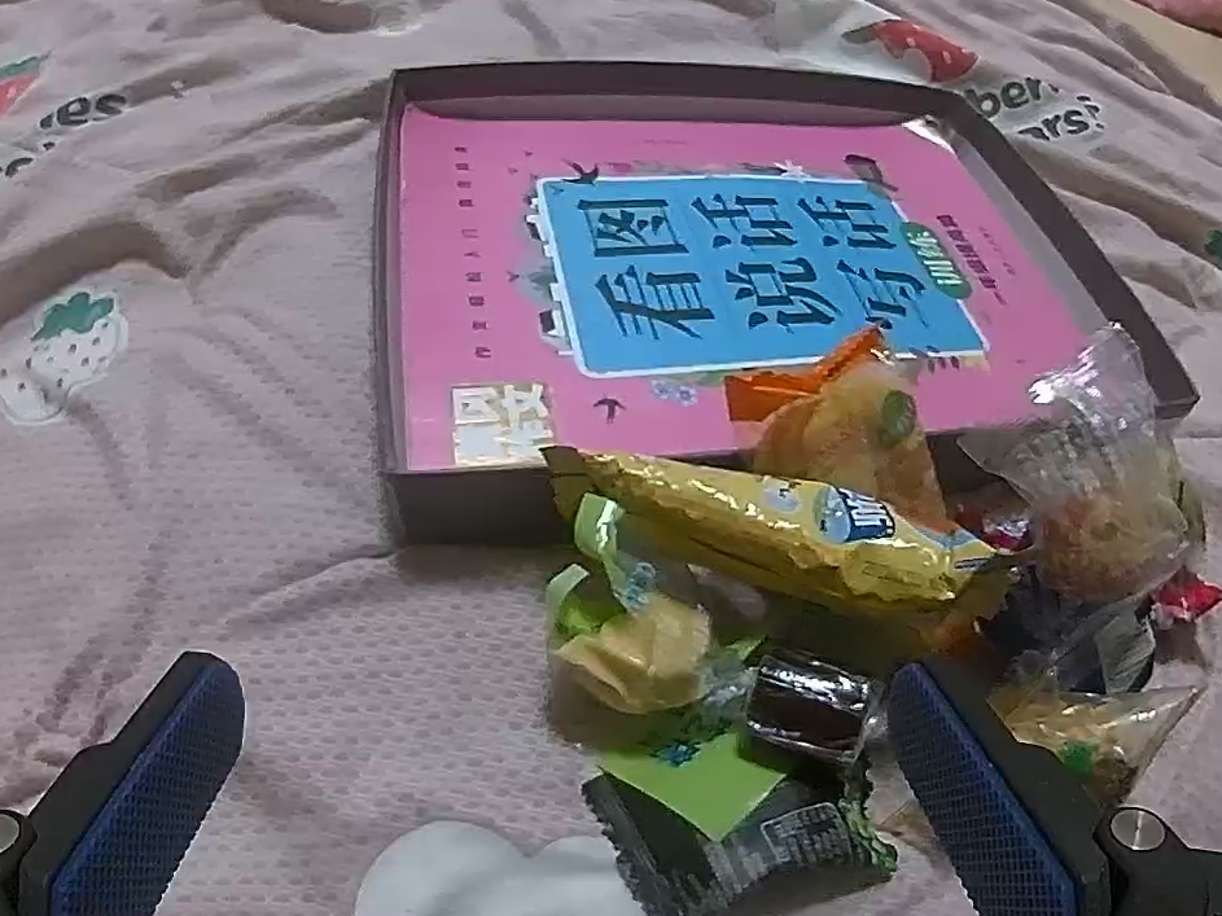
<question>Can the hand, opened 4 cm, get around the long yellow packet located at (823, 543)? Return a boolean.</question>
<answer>true</answer>
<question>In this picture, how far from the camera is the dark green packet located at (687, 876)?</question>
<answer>roughly 16.2 cm</answer>
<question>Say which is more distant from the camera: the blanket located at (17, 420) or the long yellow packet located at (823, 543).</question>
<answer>the blanket</answer>
